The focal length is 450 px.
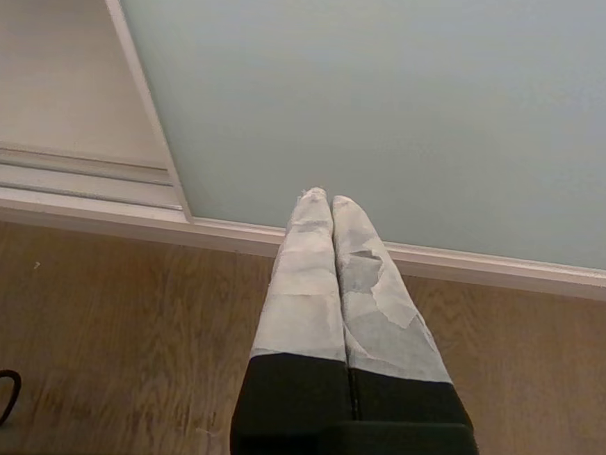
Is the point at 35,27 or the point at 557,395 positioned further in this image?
the point at 35,27

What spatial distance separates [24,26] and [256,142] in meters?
0.630

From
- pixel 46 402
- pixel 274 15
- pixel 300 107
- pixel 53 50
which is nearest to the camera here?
pixel 274 15

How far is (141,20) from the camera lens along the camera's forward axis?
0.388 metres

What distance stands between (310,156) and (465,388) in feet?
1.426

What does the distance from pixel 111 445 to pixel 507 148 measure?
0.644m

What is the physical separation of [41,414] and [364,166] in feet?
1.875

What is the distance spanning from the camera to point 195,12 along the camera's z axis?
377 millimetres

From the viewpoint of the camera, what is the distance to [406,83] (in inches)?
16.82

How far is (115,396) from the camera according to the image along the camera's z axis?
0.644 m

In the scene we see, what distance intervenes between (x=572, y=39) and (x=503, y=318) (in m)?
0.492

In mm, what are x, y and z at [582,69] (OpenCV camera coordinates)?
(247, -139, 404)

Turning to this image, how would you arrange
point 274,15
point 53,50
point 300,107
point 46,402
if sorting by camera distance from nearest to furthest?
point 274,15 → point 300,107 → point 46,402 → point 53,50

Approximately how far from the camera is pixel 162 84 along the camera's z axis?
1.506ft

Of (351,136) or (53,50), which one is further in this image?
(53,50)

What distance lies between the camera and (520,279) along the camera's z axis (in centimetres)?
76.5

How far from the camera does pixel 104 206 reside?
715 millimetres

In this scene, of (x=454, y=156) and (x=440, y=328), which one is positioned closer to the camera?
(x=454, y=156)

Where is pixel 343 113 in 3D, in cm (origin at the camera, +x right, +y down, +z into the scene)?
(4.2, -12.0, 47.4)

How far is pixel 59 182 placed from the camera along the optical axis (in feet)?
2.381

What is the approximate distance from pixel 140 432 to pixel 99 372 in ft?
0.357

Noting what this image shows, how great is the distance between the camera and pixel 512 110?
449mm

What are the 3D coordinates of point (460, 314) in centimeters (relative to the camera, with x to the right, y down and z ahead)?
(25.8, 14.2, 74.5)
